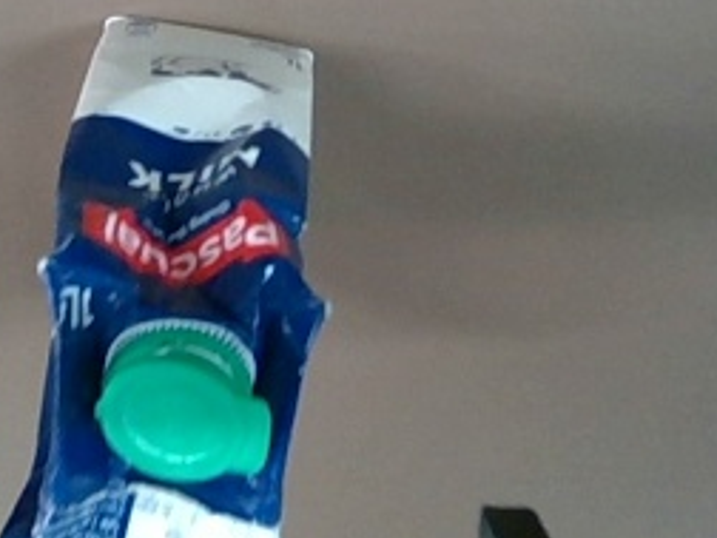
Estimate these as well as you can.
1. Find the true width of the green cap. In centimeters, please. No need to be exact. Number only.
3
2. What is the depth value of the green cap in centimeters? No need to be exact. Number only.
22
